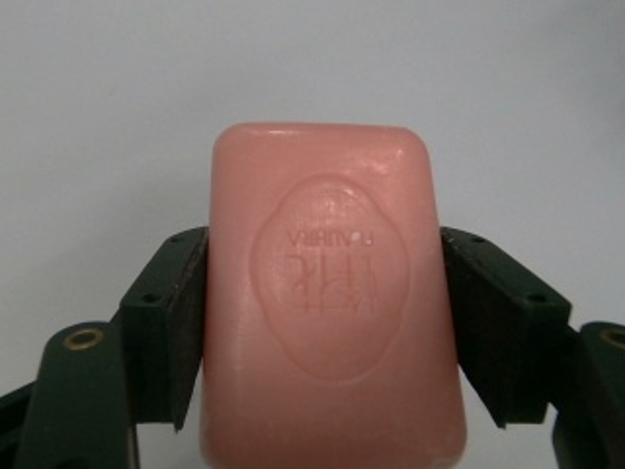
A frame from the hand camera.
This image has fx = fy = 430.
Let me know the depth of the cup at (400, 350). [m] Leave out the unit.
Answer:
can't see any cup
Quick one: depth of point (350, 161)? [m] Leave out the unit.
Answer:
0.082
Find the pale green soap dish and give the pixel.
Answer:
not found
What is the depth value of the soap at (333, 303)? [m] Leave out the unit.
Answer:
0.073
